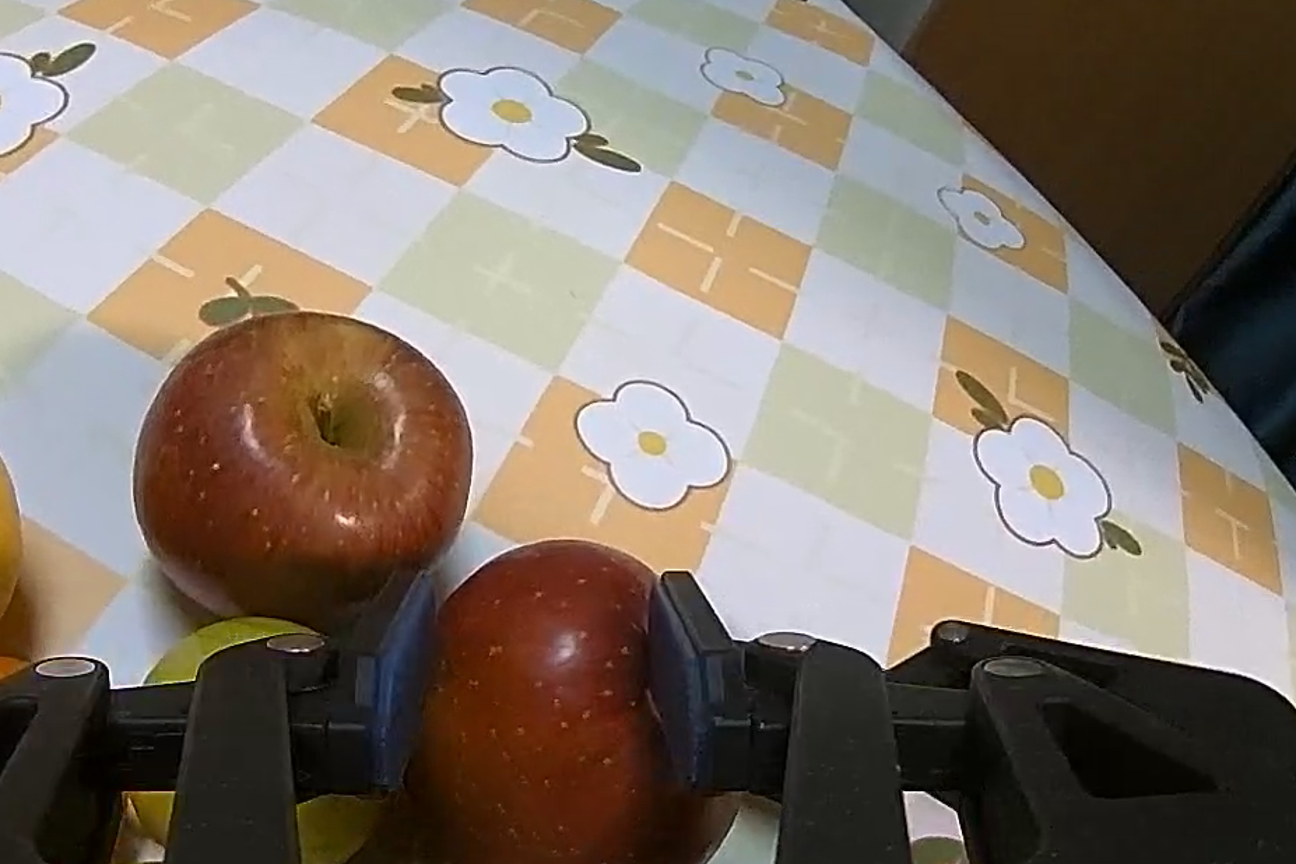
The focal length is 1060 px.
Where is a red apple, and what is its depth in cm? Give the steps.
Position in the image: (304, 450)
Endpoints: (141, 433), (466, 498)
Size in pixels = √((466 - 141)² + (498 - 433)²) = 331 px
Real size ≈ 6.1 cm
Distance from the camera = focal length · real size / size in pixels = 1060 · 6.1 / 331 = 19.5 cm
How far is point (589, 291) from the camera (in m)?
0.305
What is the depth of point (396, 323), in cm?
27.5
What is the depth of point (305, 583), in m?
0.177
